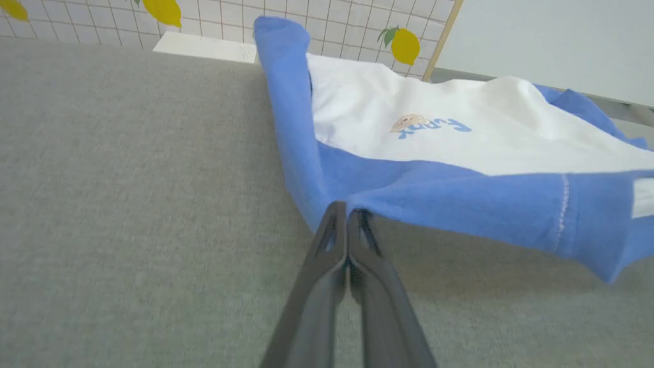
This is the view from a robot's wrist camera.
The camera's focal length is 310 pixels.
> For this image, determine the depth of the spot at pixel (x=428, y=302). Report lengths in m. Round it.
0.17 metres
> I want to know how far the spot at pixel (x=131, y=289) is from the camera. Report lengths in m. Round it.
0.15 metres
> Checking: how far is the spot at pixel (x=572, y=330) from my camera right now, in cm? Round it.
17 centimetres
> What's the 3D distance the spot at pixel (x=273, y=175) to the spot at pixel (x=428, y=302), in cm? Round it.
12 centimetres
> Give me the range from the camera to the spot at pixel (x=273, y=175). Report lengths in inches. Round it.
8 inches
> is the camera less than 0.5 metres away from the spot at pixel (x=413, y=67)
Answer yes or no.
No
